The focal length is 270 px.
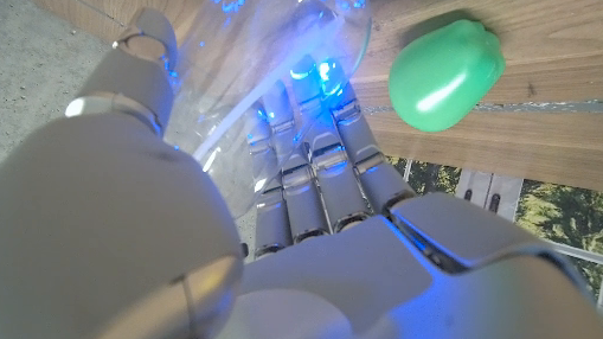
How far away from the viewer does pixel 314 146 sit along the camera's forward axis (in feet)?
0.422

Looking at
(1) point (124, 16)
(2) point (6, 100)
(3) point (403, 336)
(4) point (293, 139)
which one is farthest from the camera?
(2) point (6, 100)

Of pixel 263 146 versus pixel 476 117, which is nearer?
pixel 263 146

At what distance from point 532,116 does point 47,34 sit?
89.9 cm

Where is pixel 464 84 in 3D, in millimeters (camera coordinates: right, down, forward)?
(113, -54, 185)

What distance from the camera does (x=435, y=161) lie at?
1.830 ft

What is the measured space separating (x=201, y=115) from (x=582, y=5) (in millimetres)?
221

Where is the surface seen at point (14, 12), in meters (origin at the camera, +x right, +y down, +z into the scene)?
(-0.607, -0.305, 0.565)

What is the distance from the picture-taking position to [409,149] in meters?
0.546

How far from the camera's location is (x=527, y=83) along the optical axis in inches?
9.06

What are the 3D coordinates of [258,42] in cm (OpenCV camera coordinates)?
(-2.1, -5.9, 13.4)

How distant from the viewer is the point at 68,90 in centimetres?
62.7

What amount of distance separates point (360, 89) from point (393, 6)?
0.527 feet

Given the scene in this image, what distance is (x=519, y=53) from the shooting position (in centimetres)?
20.3

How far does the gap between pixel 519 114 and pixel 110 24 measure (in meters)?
0.659

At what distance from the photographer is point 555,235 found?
41.1 centimetres

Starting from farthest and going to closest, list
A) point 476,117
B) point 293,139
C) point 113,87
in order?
point 476,117, point 293,139, point 113,87

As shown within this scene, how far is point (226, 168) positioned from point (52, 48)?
2.449 feet

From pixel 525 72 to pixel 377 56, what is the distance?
0.125 m

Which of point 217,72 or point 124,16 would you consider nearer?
point 217,72

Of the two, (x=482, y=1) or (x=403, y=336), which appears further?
(x=482, y=1)

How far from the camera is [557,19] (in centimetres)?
16.6

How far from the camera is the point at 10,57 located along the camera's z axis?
0.567 m
